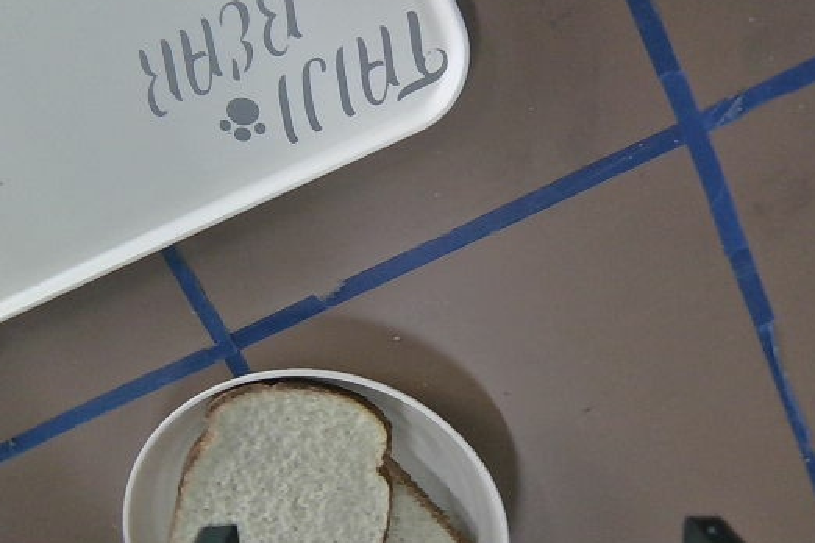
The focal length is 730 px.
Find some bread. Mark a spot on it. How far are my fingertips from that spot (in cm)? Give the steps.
Where the fingertips would meet: at (456, 537), depth: about 16.0 cm
Bread: at (286, 462), depth: about 35.0 cm
Ahead = object depth - fingertip depth = 35.0 - 16.0 = 19.0 cm
Right of the fingertips: about -6.8 cm
Down from the fingertips: about 3.2 cm
Distance = sqrt(ahead^2 + right^2 + down^2) = sqrt(19.0^2 + (-6.8)^2 + 3.2^2) = 20.4 cm
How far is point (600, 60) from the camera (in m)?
0.316
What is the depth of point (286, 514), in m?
0.352
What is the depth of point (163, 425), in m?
0.357
